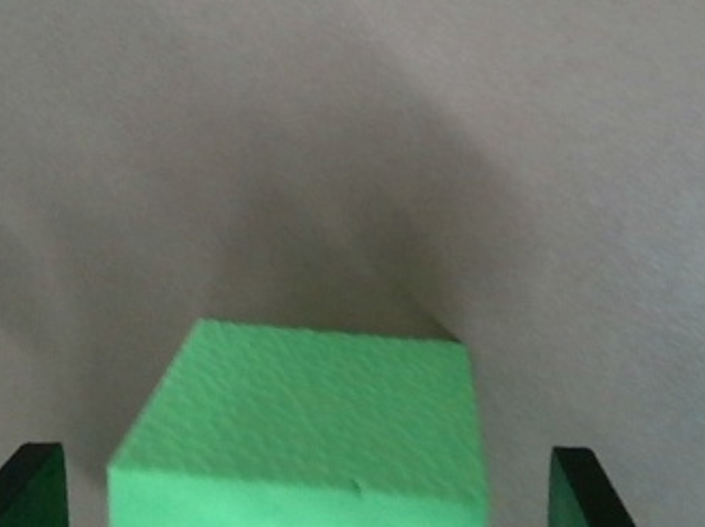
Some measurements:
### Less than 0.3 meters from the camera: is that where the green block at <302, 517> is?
Yes.

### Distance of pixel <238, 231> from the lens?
0.183 meters.

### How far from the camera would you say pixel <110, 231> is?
0.185 meters.

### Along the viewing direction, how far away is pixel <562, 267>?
0.180 meters.

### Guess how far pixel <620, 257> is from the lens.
0.178 meters.

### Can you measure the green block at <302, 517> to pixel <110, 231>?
0.084 meters.

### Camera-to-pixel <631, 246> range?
0.177 meters.

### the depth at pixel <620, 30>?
0.162 meters.

